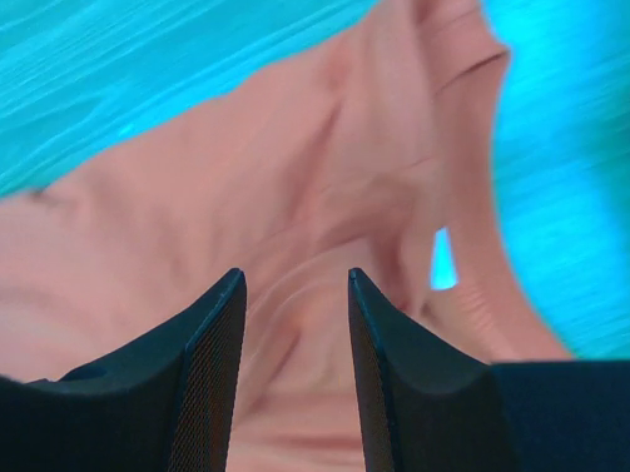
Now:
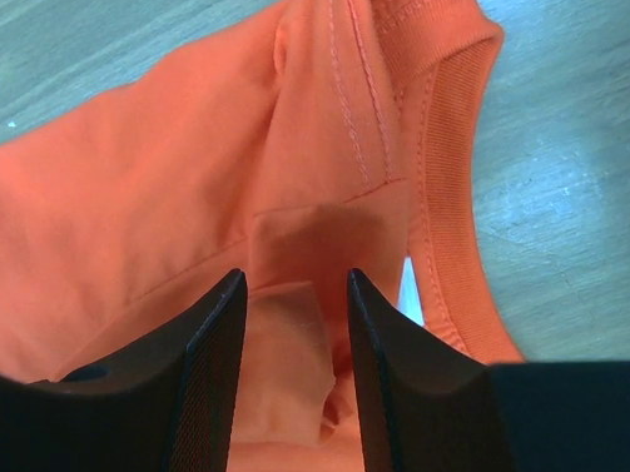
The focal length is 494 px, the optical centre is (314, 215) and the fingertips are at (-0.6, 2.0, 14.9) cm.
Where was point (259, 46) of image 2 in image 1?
[328, 65]
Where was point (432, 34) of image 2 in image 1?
[456, 52]
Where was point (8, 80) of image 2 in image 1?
[125, 96]
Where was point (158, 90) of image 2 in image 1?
[247, 99]
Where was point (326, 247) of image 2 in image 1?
[377, 216]
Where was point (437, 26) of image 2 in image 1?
[460, 47]
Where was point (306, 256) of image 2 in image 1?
[361, 224]
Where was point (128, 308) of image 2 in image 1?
[211, 275]
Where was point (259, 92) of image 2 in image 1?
[326, 98]
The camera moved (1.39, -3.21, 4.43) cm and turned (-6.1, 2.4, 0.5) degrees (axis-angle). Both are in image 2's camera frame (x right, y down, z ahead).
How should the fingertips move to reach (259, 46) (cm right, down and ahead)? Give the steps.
Match in image 1: (328, 65)
Lens distortion: small
With the camera's turn undone = (328, 65) rotated by (6.1, -2.4, -0.5) degrees = (306, 5)
Shift in x = 306 − 259 = 47 px
Pixels from centre = 306 − 314 = -8 px
Depth = (focal length × move right − pixels from centre × move ahead) / shift = (494 × 1.39 − (-8) × 4.43) / 47 = (686.66 − (-35.44)) / 47 = 722.1 / 47 = 15.4 cm
Right of the camera = (x − centre x) × depth / focal length = (259 − 314) × 15.4 / 494 = -1.7 cm
Down from the camera = (y − centre y) × depth / focal length = (46 − 215) × 15.4 / 494 = -5.3 cm
Offset = (right, down, depth) − fingertips = (-1.7, -5.3, 15.4) − (-0.6, 2.0, 14.9) = (-1.1, -7.3, 0.5) cm
Between the fingers? no
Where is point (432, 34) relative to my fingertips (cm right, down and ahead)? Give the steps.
Match in image 1: (456, 52)
Lens distortion: small
With the camera's turn undone = (456, 52) rotated by (6.1, -2.4, -0.5) degrees = (438, -8)
Shift in y = -8 − 34 = -42 px
Pixels from centre = -8 − 215 = -223 px
Depth = (focal length × move down − pixels from centre × move ahead) / shift = (494 × (-3.21) − (-223) × 4.43) / (-42) = (-1585.74 − (-987.89)) / (-42) = -597.85 / (-42) = 14.2 cm
Right of the camera = (x − centre x) × depth / focal length = (432 − 314) × 14.2 / 494 = 3.4 cm
Down from the camera = (y − centre y) × depth / focal length = (34 − 215) × 14.2 / 494 = -5.2 cm
Offset = (right, down, depth) − fingertips = (3.4, -5.2, 14.2) − (-0.6, 2.0, 14.9) = (4.0, -7.2, -0.7) cm
Between the fingers? no
